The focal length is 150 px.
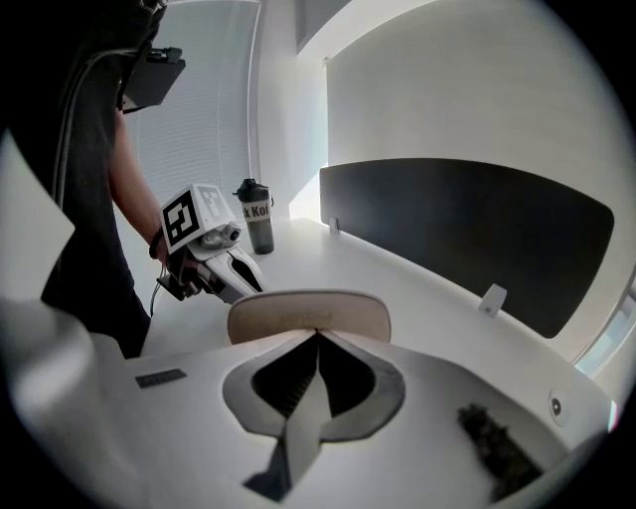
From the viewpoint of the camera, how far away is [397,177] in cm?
31.0

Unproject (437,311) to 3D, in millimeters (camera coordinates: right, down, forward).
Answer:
(214, 104, 221)

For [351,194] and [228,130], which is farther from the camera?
[228,130]

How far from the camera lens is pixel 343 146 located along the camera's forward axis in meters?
0.660

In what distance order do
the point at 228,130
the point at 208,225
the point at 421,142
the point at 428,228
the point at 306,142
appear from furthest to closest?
1. the point at 306,142
2. the point at 228,130
3. the point at 421,142
4. the point at 428,228
5. the point at 208,225

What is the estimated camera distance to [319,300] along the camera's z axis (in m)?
0.125

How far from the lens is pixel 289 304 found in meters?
0.122

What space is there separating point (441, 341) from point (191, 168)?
1.056m

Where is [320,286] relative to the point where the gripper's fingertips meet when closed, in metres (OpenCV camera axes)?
(0.009, 0.015, 0.205)

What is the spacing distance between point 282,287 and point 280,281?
0.024 metres

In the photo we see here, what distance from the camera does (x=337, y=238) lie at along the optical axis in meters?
0.555

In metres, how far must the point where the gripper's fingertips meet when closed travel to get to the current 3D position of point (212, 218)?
0.161

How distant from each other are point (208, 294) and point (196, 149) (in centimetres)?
73.6

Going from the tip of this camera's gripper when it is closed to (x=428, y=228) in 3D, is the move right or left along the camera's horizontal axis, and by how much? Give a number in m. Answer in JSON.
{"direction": "right", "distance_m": 0.242}

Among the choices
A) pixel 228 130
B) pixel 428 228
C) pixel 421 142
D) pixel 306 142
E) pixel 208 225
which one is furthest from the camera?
pixel 306 142

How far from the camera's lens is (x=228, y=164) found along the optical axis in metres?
0.627

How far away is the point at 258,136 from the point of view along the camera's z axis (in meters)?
0.619

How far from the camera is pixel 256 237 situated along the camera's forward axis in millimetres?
423

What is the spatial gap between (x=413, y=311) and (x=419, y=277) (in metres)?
0.113

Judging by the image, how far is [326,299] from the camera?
12.6 centimetres

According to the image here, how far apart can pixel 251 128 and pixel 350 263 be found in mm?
819

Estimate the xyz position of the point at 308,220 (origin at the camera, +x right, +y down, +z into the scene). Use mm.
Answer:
(-61, -190, 814)

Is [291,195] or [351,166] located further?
[291,195]

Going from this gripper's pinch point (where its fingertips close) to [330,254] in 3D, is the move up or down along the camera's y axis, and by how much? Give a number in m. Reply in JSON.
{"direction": "up", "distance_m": 0.055}

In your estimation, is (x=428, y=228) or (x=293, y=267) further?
(x=293, y=267)

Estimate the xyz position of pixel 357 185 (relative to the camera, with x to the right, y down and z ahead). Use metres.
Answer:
(0.115, -0.212, 0.430)

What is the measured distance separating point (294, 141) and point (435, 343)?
3.223ft
